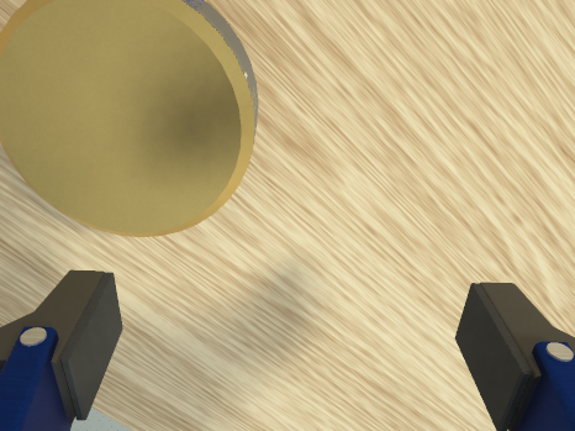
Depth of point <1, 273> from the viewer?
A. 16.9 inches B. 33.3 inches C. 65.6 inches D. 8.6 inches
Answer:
D
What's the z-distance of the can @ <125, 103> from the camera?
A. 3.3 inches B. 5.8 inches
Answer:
B
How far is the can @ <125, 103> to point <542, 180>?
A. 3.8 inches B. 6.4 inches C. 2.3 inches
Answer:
B
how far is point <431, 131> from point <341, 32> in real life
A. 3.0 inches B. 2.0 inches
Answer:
B
